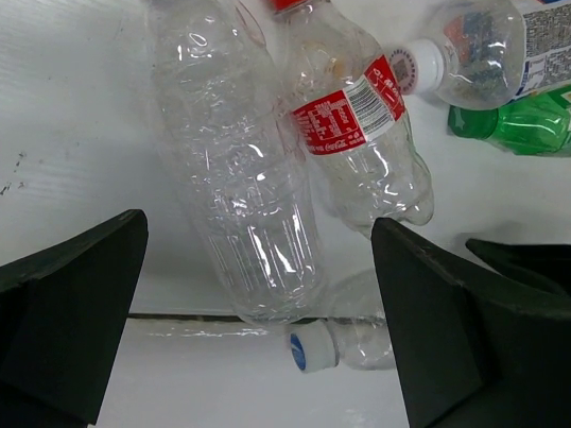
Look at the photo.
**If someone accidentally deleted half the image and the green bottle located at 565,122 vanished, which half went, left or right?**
Right

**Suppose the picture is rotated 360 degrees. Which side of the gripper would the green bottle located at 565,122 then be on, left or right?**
Right

